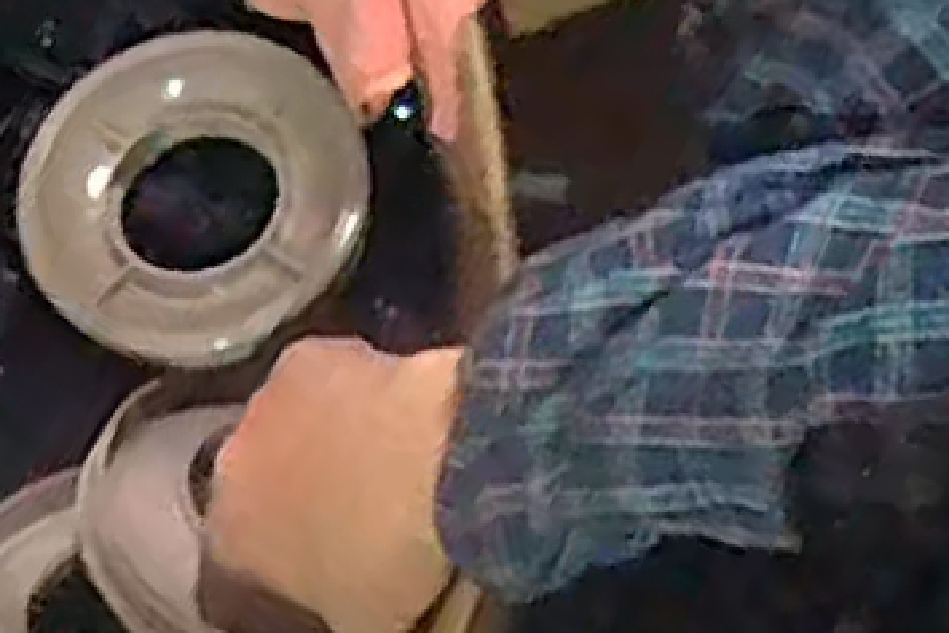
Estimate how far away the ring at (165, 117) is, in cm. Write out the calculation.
Edges: (14, 201), (370, 199)
Physical size ≈ 12.8 cm
Size in the image = √((370 − 14)² + (201 − 199)²) = 356 px
Focal length ≈ 1650 px
Distance = focal length × physical size ÷ size in the image = 1650 × 12.8 ÷ 356 = 59.3 cm
